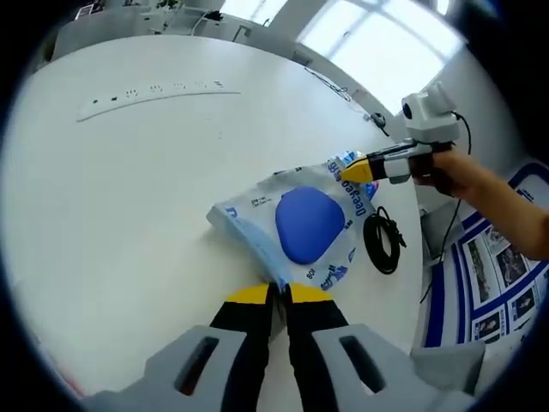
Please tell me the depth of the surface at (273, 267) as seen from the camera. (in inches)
~5.0 in
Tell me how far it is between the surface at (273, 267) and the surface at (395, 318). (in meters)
~0.234 m
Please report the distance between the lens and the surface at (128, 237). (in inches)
~3.8 in
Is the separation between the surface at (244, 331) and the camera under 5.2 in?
yes
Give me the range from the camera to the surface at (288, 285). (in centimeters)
~10.5 cm
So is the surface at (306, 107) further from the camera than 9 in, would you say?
yes
